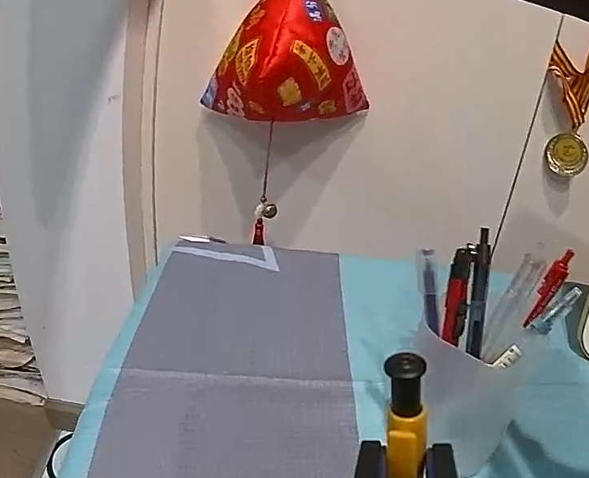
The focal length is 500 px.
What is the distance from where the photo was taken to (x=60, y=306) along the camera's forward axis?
75.6cm

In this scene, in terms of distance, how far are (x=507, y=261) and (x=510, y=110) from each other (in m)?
0.243

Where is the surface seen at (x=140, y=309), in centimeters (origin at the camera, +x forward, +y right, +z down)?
(39.7, -13.0, 5.3)

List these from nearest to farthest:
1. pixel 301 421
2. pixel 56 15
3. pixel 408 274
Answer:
pixel 301 421 < pixel 408 274 < pixel 56 15

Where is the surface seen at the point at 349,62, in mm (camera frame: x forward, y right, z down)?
(558, 55, -210)

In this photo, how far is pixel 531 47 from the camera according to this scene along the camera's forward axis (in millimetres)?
574

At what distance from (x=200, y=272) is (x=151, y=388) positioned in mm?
154

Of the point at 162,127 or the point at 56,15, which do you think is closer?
the point at 56,15

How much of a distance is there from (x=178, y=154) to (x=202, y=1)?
0.218 m

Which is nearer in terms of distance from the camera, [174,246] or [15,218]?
[174,246]

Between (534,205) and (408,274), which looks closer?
(408,274)

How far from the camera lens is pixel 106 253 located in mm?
703

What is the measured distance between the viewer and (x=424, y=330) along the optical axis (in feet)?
0.824

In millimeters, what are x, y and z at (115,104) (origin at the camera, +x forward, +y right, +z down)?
(603, -238, -181)

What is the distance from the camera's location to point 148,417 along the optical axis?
0.969ft

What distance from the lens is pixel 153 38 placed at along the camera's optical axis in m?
0.620

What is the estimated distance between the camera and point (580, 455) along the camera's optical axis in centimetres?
27.6

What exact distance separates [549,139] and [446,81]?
0.562 ft

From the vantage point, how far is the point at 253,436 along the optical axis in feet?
0.948

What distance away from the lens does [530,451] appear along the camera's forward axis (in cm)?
28.3

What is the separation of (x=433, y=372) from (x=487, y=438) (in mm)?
58

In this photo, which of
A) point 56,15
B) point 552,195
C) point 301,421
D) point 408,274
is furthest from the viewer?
point 552,195

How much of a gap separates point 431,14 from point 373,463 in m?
0.604
